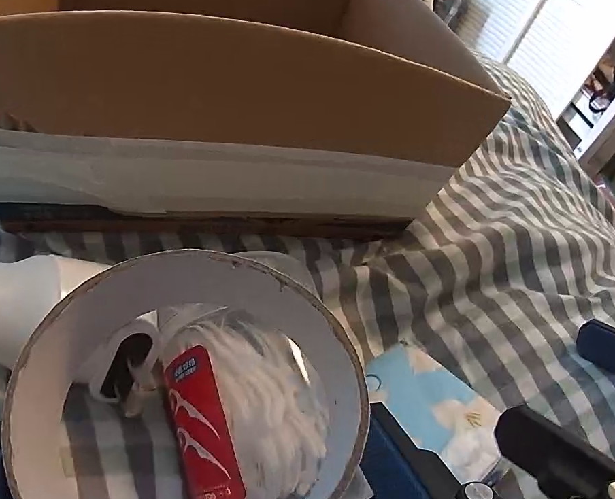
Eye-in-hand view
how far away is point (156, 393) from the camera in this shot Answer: 12.6 centimetres.
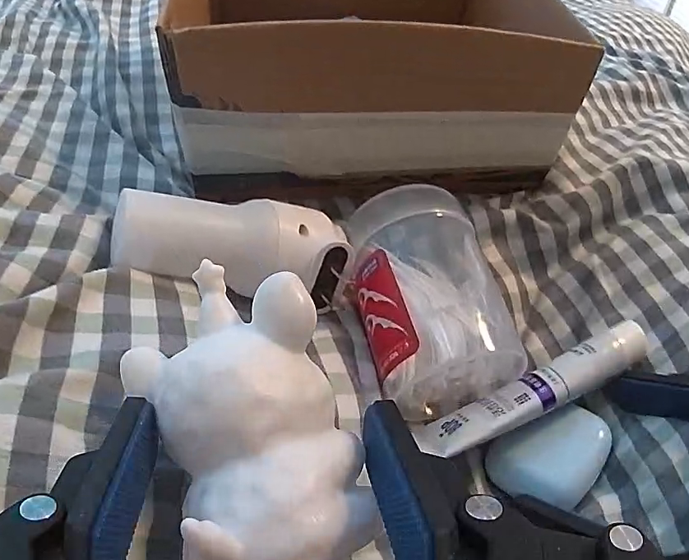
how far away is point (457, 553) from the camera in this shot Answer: 7.1 centimetres.
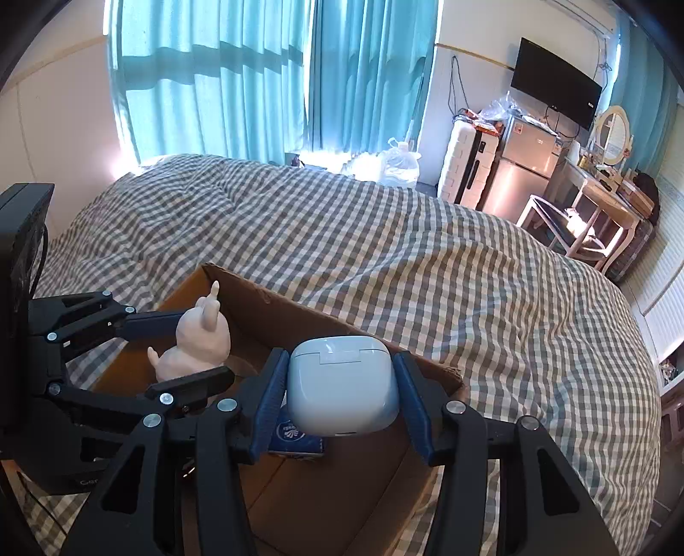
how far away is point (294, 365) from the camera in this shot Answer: 10.8 centimetres.
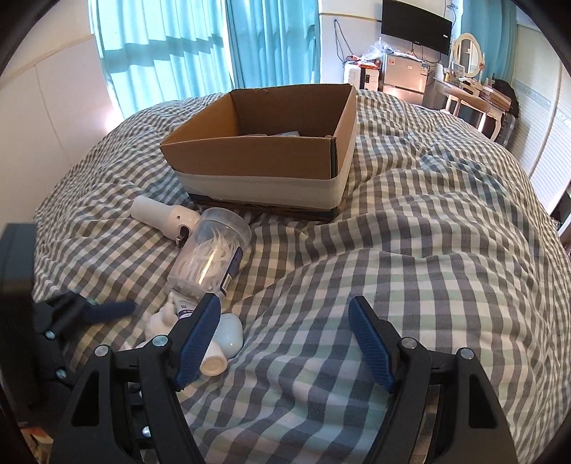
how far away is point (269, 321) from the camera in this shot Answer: 16.6 centimetres.
